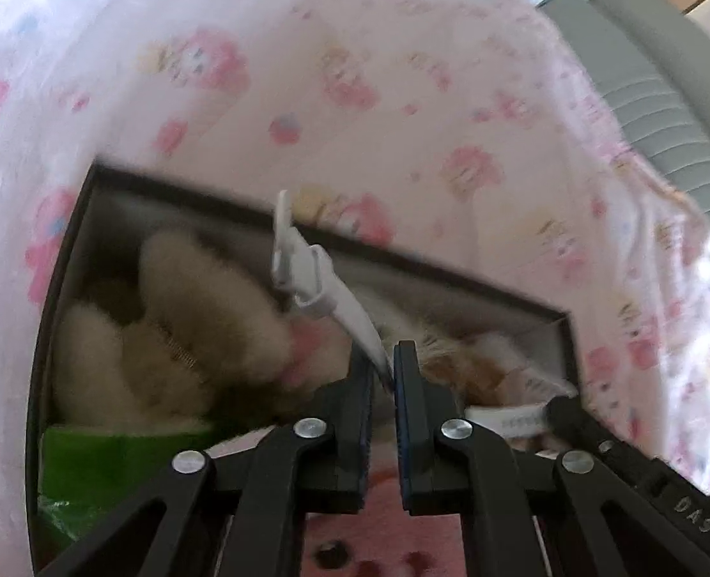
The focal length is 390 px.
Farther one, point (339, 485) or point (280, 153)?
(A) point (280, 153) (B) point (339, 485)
(A)
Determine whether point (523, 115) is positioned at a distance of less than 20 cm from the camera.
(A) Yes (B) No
(B)
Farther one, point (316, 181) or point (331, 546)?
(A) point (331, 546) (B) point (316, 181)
(B)
